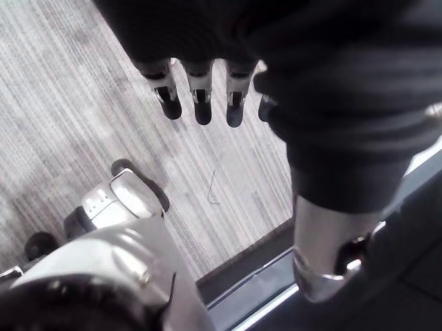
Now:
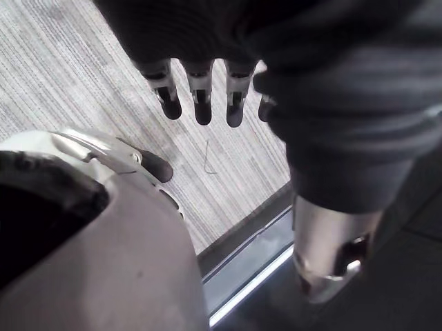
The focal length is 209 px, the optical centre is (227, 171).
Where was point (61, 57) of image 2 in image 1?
[81, 79]
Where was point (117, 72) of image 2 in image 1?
[134, 99]
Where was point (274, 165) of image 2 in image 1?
[277, 201]
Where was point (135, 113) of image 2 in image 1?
[147, 139]
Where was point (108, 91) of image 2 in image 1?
[123, 116]
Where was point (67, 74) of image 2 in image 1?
[85, 96]
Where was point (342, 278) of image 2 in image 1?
on the gripper
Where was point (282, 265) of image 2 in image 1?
[276, 308]
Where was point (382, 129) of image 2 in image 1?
on the gripper
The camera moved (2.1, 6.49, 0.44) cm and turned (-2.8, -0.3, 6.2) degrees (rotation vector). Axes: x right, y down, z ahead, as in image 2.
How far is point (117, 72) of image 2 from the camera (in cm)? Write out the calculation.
Match in image 1: (134, 99)
Lens distortion: small
Without the rotation = (134, 99) rotated by (2.8, 0.3, -6.2) degrees = (126, 98)
Parallax in y = 98 - 72 = 26 px
Pixels from centre = 98 - 171 = -73 px
Depth = (focal length * move down - pixels from centre * move ahead) / parallax = (209 * 6.49 - (-73) * 0.44) / 26 = (1356.41 - (-32.12)) / 26 = 1388.53 / 26 = 53.4 cm
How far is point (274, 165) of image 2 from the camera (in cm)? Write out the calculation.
Match in image 1: (277, 201)
Lens distortion: small
Without the rotation = (277, 201) rotated by (2.8, 0.3, -6.2) degrees = (280, 185)
Parallax in y = 185 - 165 = 20 px
Pixels from centre = 185 - 171 = 14 px
Depth = (focal length * move down - pixels from centre * move ahead) / parallax = (209 * 6.49 - 14 * 0.44) / 20 = (1356.41 - 6.16) / 20 = 1350.25 / 20 = 67.5 cm
